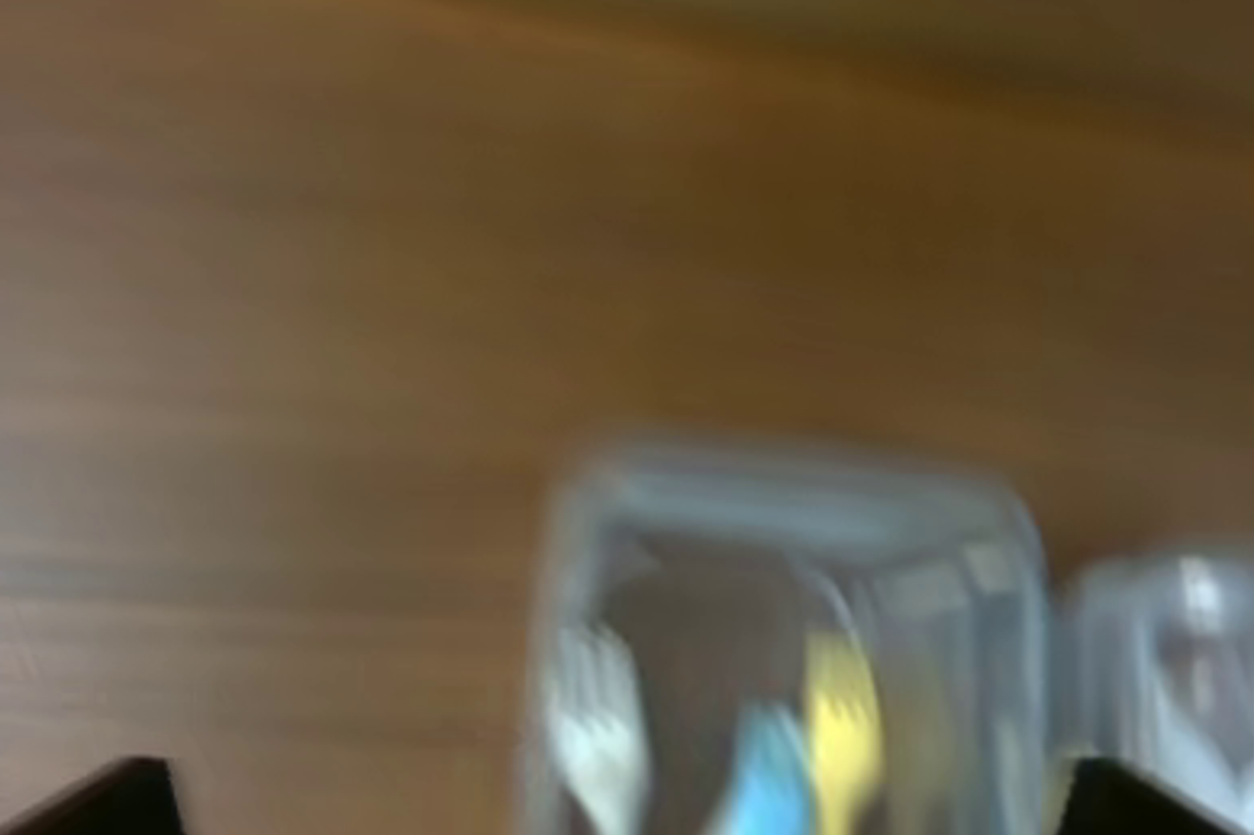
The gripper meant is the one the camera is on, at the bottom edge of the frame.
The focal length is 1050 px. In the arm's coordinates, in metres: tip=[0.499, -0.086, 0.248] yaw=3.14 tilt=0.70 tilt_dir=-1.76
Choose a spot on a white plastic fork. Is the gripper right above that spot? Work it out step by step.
White plastic fork: at (588, 694)
Where the gripper would land: (502, 712)
Gap right in the image ≈ 0.029 m
Gap up in the image ≈ 0.006 m
Image right, in the arm's axes = (cos(yaw), sin(yaw)) = (cos(3.14), sin(3.14)) = (-1.000, 0.002)
Image up, in the arm's axes = (-sin(yaw), cos(yaw)) = (-0.002, -1.000)
Move = gap right × image right + gap up × image up = 0.029 × (-1.000, 0.002) + 0.006 × (-0.002, -1.000) = (-0.029, -0.006) m
Goal = tip + move = (0.499, -0.086) + (-0.029, -0.006) = (0.470, -0.092) m
Distance to move = √((-0.029)² + (-0.006)²) = 0.030 m
Lined up (within 0.02 m)? 0.030 ≥ 0.02, so no
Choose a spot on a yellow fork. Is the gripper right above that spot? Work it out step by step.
Yellow fork: at (839, 675)
Where the gripper would land: (502, 712)
Gap right in the image ≈ 0.117 m
Gap up in the image ≈ 0.013 m
Image right, in the arm's axes = (cos(yaw), sin(yaw)) = (cos(3.14), sin(3.14)) = (-1.000, 0.002)
Image up, in the arm's axes = (-sin(yaw), cos(yaw)) = (-0.002, -1.000)
Move = gap right × image right + gap up × image up = 0.117 × (-1.000, 0.002) + 0.013 × (-0.002, -1.000) = (-0.117, -0.013) m
Goal = tip + move = (0.499, -0.086) + (-0.117, -0.013) = (0.382, -0.099) m
Distance to move = √((-0.117)² + (-0.013)²) = 0.118 m
Lined up (within 0.02 m)? 0.118 ≥ 0.02, so no
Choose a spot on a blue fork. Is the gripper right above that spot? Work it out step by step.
Blue fork: at (775, 807)
Where the gripper would land: (502, 712)
Gap right in the image ≈ 0.093 m
Gap up in the image ≈ -0.031 m
Image right, in the arm's axes = (cos(yaw), sin(yaw)) = (cos(3.14), sin(3.14)) = (-1.000, 0.002)
Image up, in the arm's axes = (-sin(yaw), cos(yaw)) = (-0.002, -1.000)
Move = gap right × image right + gap up × image up = 0.093 × (-1.000, 0.002) + (-0.031) × (-0.002, -1.000) = (-0.093, 0.031) m
Goal = tip + move = (0.499, -0.086) + (-0.093, 0.031) = (0.406, -0.055) m
Distance to move = √((-0.093)² + 0.031²) = 0.098 m
Lined up (within 0.02 m)? 0.098 ≥ 0.02, so no
